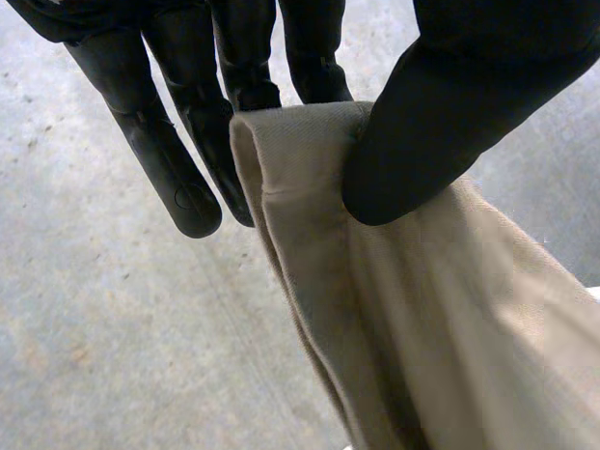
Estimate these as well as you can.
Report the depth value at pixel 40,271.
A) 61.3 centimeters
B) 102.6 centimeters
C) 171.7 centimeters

A

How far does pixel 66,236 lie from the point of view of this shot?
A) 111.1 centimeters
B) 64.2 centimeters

B

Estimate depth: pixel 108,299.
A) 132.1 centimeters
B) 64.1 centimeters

B

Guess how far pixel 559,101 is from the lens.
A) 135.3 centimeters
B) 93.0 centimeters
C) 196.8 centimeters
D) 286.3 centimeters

A

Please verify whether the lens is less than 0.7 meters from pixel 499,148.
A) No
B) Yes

A

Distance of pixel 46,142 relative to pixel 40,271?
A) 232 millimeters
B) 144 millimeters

A

